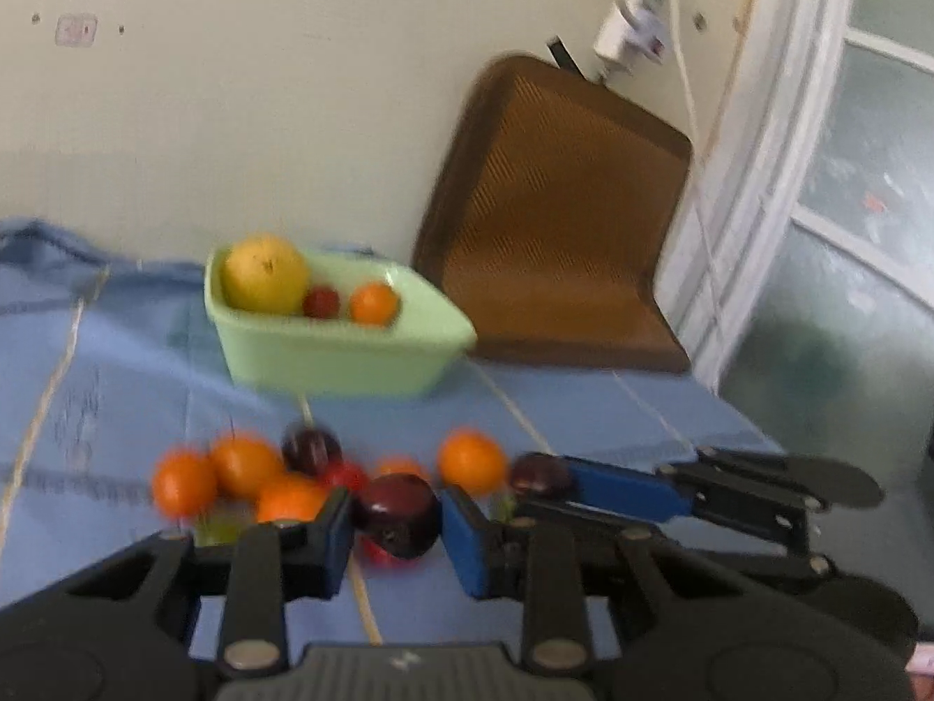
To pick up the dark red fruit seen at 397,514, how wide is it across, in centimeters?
Something like 2.4 cm.

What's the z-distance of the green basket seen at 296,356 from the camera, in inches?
Its depth is about 11.5 in.

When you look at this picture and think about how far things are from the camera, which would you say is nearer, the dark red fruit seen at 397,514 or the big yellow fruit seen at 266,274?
That's the dark red fruit.

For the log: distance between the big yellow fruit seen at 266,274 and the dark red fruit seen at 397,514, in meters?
approx 0.267 m

